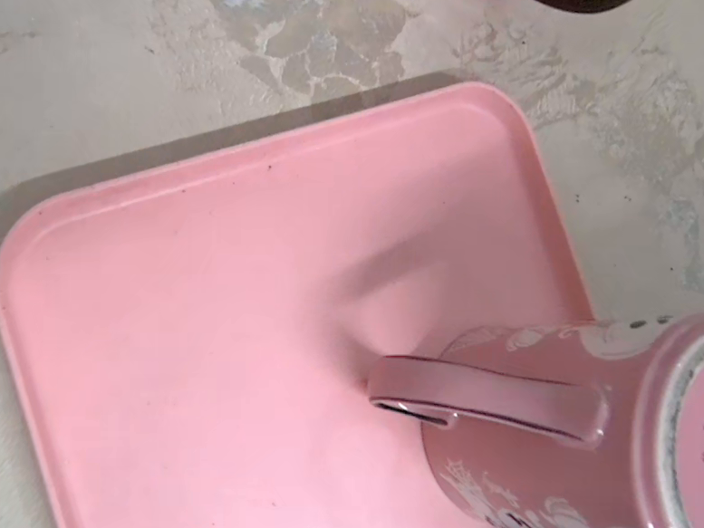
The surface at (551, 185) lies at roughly 33.4 cm from the camera.
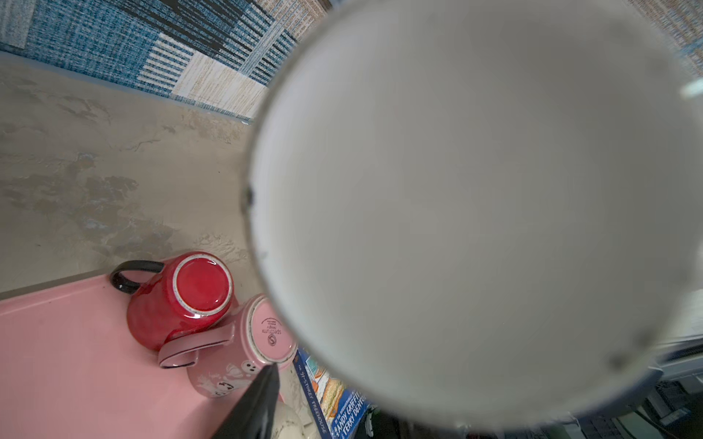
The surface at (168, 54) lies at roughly 47.7 cm from the camera.
